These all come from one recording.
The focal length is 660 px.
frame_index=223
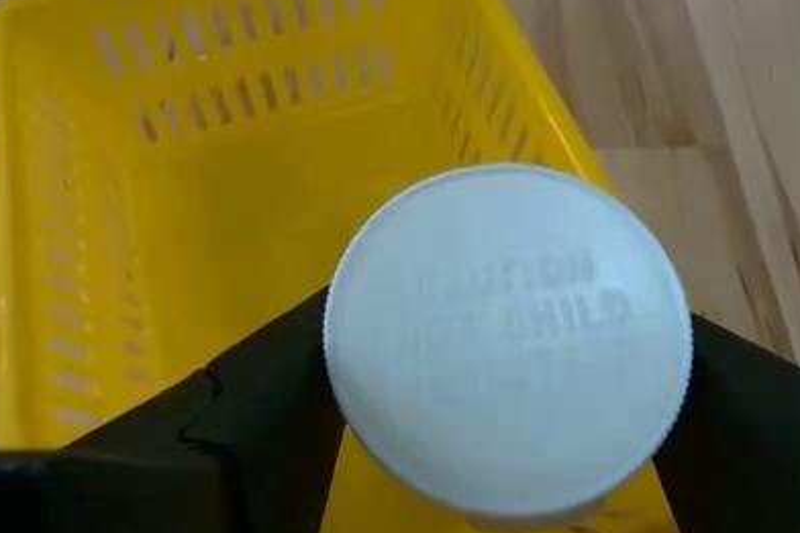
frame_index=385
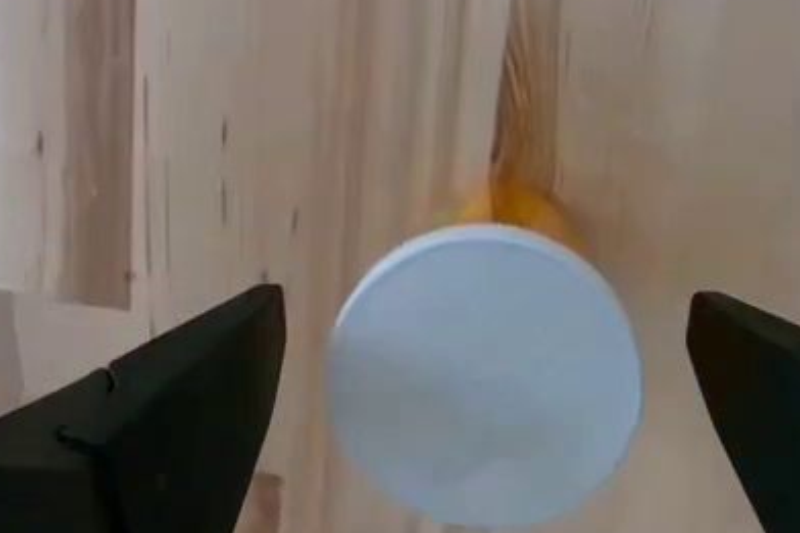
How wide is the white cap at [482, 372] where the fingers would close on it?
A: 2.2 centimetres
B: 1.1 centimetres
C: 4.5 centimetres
C

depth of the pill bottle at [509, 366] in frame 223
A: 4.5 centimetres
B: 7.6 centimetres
B

